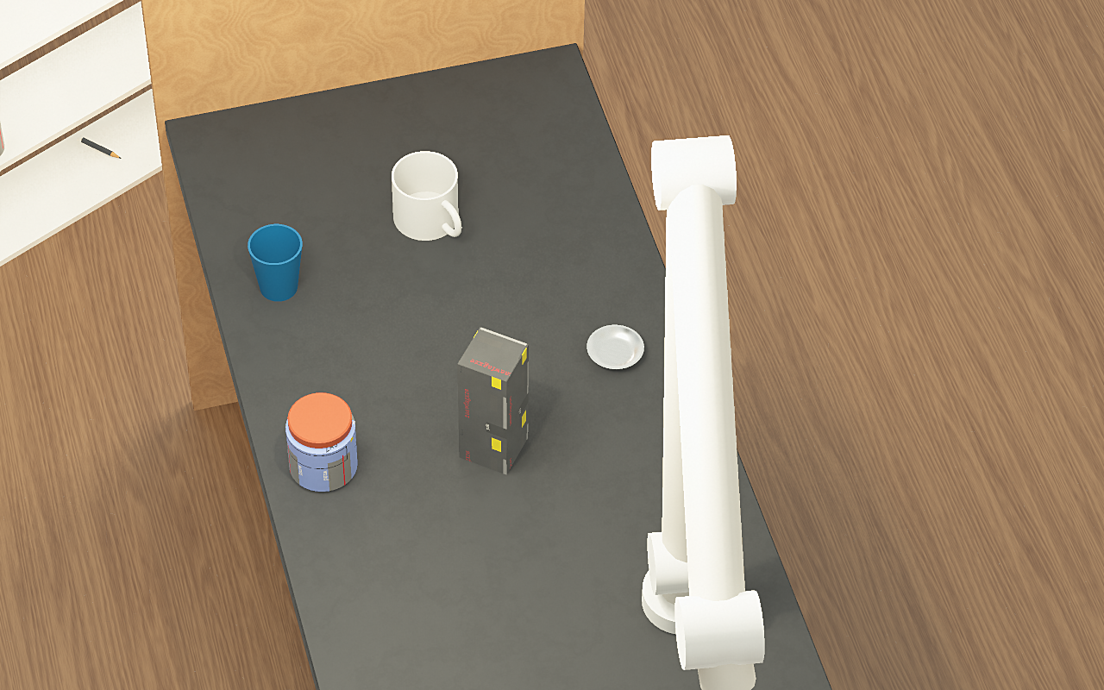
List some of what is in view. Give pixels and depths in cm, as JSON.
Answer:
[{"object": "bowl", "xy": [615, 347], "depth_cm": 413.4}, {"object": "box", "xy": [492, 400], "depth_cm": 389.1}]

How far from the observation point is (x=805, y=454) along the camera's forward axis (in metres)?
4.870

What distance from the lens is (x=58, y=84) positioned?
199.12 inches

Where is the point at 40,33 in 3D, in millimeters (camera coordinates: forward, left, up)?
(4836, 808, 492)

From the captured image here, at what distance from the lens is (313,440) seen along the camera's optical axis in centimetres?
389.9

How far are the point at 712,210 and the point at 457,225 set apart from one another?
867mm

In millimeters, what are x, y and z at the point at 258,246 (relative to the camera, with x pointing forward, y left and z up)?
(4160, 398, 134)

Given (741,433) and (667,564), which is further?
(741,433)

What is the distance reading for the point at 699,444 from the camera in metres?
3.303

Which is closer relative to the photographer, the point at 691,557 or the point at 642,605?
the point at 691,557

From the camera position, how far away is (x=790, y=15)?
549.7 centimetres

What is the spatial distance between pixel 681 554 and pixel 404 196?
2.404 ft

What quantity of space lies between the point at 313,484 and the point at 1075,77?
200.8 centimetres

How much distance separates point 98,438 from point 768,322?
1107mm

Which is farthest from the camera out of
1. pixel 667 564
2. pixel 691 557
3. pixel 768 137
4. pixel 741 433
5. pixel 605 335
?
pixel 768 137

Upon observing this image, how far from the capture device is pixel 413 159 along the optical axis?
4.252 meters

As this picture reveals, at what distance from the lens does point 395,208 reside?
4.242 metres

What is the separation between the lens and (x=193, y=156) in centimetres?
435.1
